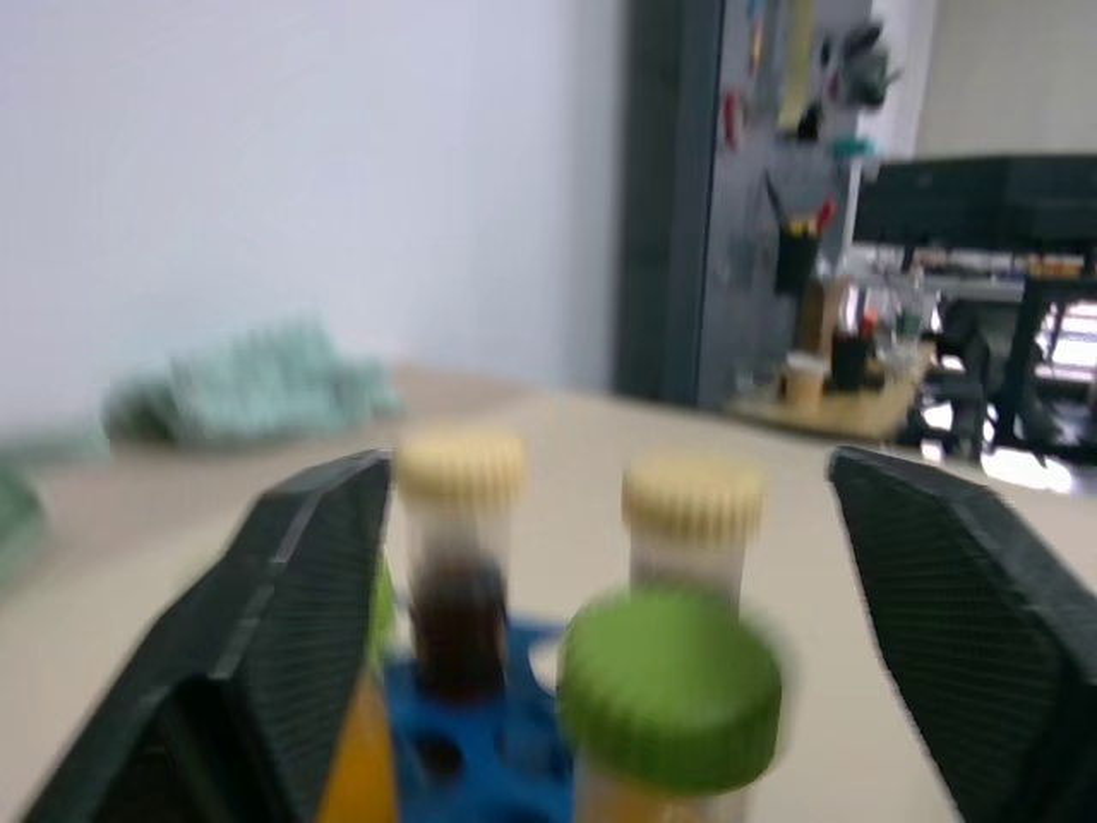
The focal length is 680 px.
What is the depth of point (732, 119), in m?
1.049
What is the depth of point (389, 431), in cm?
57.0
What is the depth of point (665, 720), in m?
0.079
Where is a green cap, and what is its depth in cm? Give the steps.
Position in the image: (669, 693)
Endpoints: (560, 676), (778, 705)
Apparent size = √((778 - 560)² + (705 - 676)²) = 220 px
Real size ≈ 2.7 cm
Distance from the camera = focal length · real size / apparent size = 680 · 2.7 / 220 = 8.3 cm
